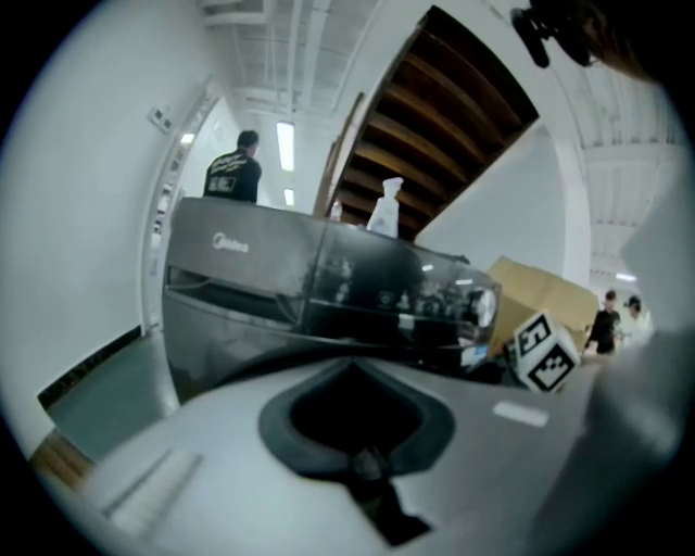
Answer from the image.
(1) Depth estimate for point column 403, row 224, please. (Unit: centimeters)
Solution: 197.9 cm
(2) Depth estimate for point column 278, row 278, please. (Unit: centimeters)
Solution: 16.7 cm
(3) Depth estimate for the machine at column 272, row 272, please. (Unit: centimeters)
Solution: 16.6 cm
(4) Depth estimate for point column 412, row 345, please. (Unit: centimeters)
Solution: 20.5 cm
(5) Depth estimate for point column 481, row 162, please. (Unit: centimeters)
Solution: 112.2 cm
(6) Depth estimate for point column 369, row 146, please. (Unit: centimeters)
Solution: 118.8 cm
